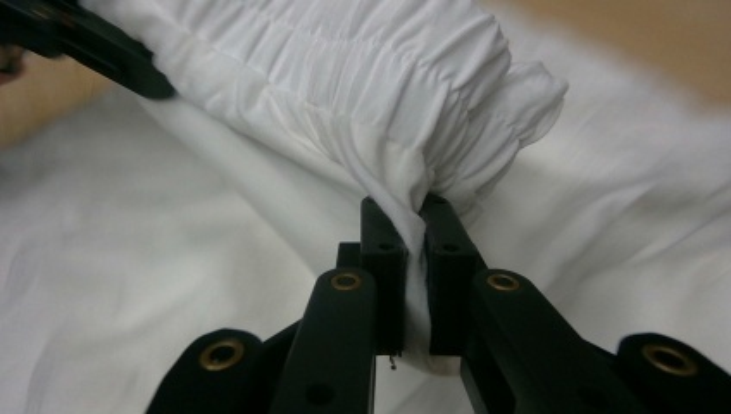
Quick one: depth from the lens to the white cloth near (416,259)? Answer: 3.2 inches or so.
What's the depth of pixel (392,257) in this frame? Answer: Estimated at 3.0 inches.
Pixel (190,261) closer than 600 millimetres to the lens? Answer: Yes.
